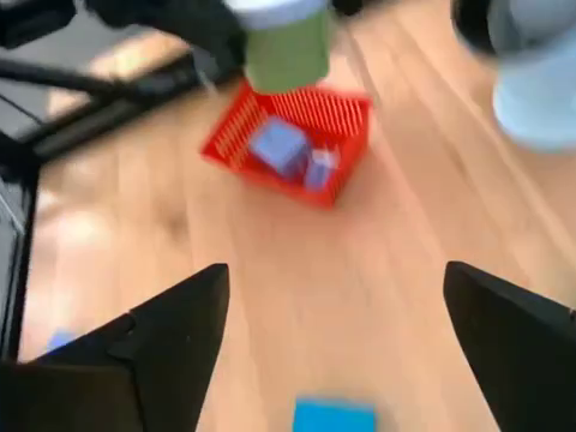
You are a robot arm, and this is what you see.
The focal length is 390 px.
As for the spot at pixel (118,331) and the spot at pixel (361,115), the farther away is the spot at pixel (361,115).
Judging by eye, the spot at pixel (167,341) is 7.1 cm from the camera.
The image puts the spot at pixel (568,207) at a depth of 30.7 cm.
